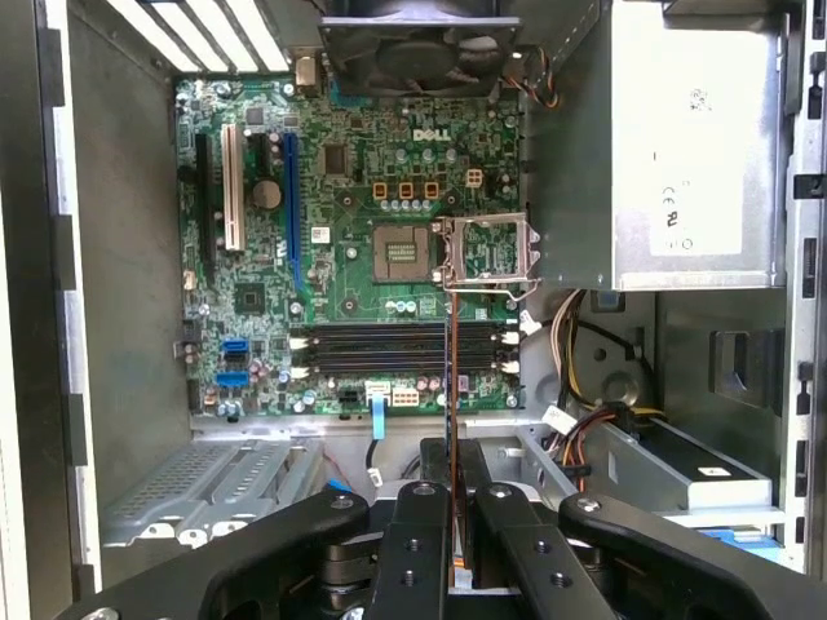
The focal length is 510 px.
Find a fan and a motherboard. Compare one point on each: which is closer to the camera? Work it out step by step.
Fan: pixel (415, 51), depth ~ 25.4 cm
Motherboard: pixel (317, 193), depth ~ 36.6 cm
Compare the depths: 25.4 < 36.6
Closer: fan
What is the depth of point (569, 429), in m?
0.352
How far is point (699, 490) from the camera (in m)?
0.240
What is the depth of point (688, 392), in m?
0.335
